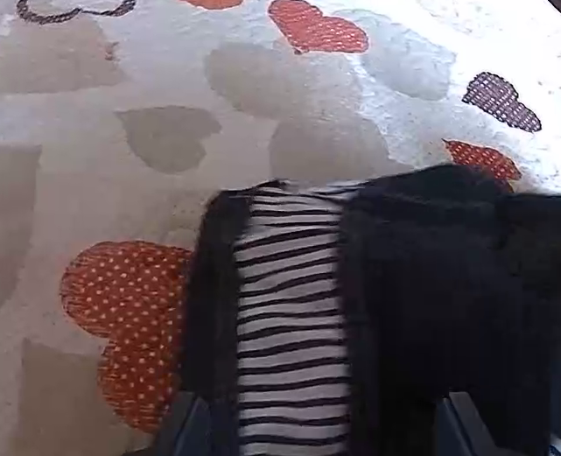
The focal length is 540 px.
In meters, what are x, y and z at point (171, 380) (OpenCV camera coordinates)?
(-0.044, 0.060, 0.204)

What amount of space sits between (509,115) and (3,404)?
1.360ft

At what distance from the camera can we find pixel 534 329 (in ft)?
0.568

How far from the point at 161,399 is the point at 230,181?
0.128 meters

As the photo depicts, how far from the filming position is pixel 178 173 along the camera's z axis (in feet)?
0.930

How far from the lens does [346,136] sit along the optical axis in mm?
337

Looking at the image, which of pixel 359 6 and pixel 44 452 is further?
pixel 359 6

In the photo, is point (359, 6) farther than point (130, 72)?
Yes

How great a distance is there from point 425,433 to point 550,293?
2.62 inches

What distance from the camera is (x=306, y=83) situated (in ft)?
1.211

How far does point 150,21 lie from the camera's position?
391 millimetres

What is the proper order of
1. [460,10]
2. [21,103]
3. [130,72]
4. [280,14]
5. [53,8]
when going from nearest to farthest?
[21,103] < [130,72] < [53,8] < [280,14] < [460,10]

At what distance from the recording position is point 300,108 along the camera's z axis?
34.6cm

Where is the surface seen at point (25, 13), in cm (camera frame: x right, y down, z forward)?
(-20.5, -17.2, 37.1)

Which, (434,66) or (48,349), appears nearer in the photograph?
(48,349)

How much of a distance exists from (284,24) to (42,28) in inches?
7.59

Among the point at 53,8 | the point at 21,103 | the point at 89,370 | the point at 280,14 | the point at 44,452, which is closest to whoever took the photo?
the point at 44,452

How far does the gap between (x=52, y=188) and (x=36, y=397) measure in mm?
114

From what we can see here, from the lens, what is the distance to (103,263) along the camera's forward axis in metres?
0.235

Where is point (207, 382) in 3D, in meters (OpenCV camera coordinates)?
(-0.027, 0.055, 0.186)

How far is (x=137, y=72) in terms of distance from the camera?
0.340 meters

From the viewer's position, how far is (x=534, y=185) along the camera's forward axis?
35.0cm
